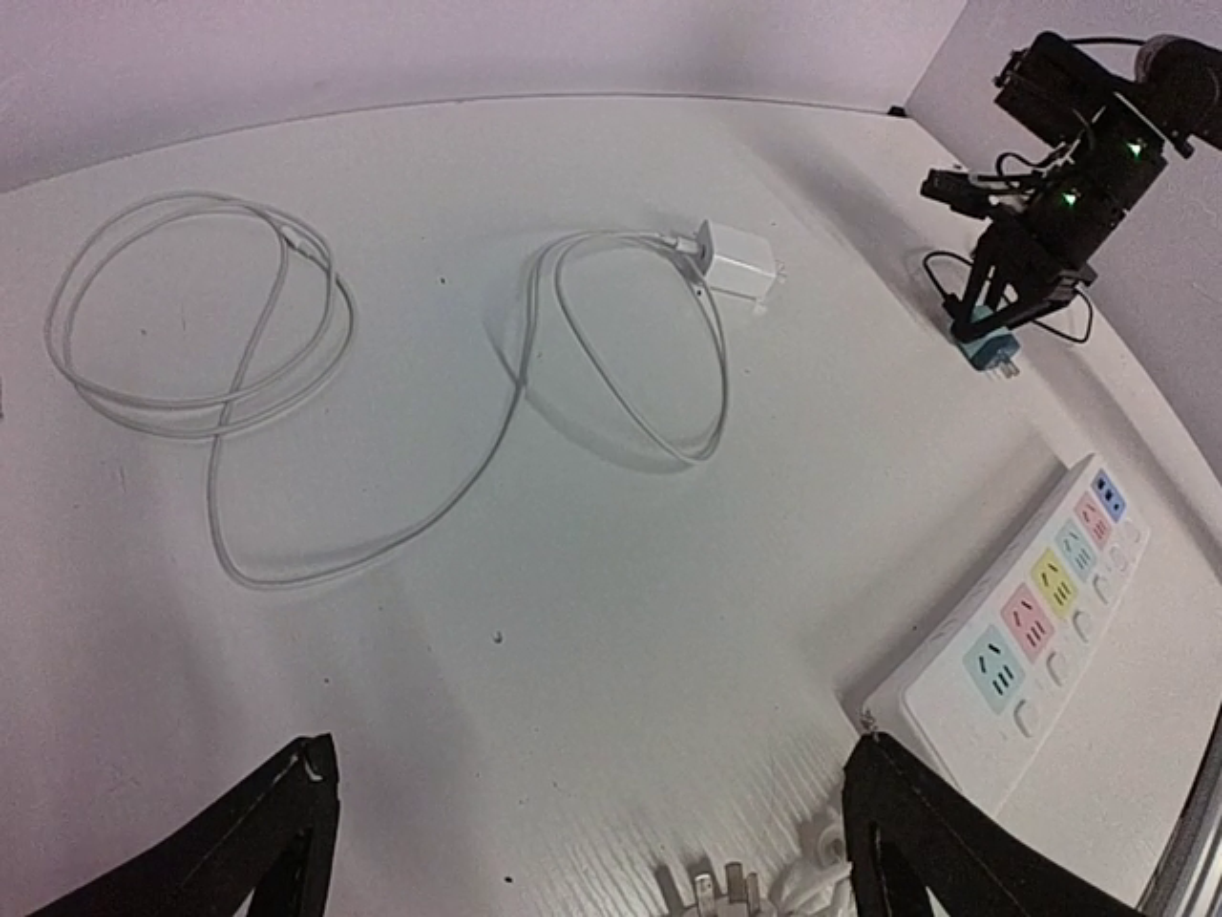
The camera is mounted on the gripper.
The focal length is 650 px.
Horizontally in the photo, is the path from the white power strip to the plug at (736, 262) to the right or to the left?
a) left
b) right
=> a
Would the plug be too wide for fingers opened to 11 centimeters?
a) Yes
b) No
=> b
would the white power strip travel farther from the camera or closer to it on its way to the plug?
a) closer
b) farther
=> b
